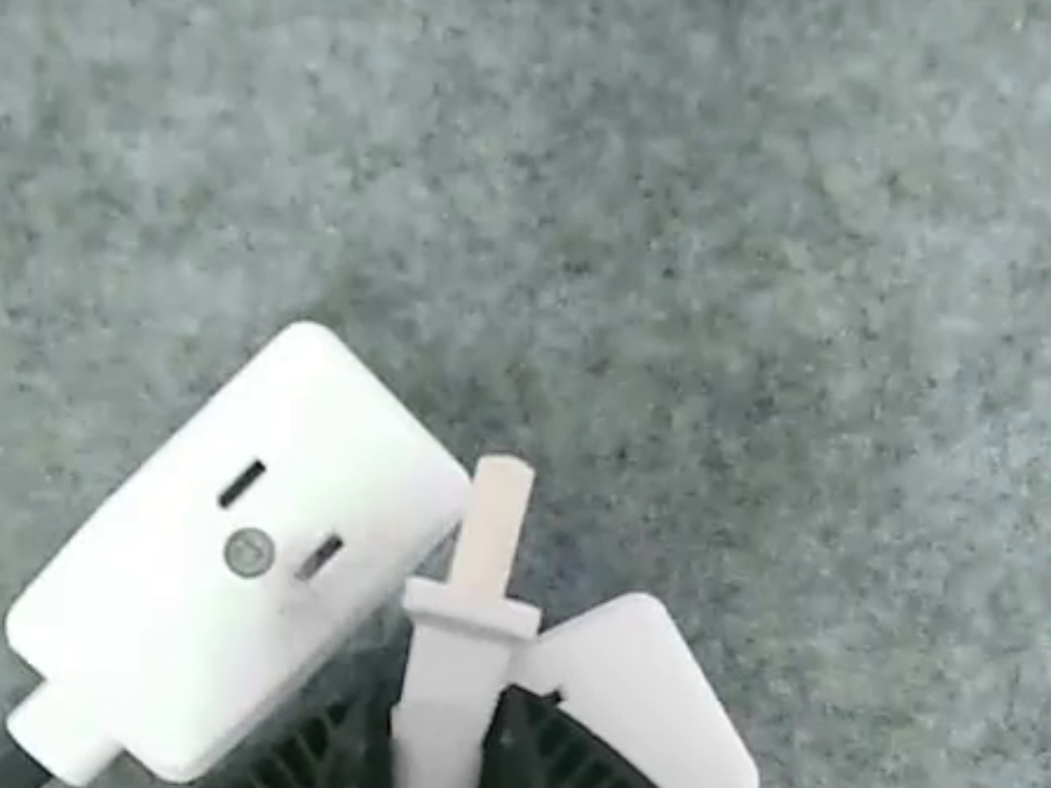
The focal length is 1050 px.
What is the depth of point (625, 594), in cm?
14.6
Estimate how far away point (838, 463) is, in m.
0.150
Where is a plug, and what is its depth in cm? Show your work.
Pixel: (287, 510)
Edges: (38, 759), (396, 401)
Apparent span = √((396 − 38)² + (759 − 401)²) = 506 px
True span ≈ 5.7 cm
Distance = focal length × true span ÷ apparent span = 1050 × 5.7 ÷ 506 = 11.8 cm
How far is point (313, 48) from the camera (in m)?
0.140
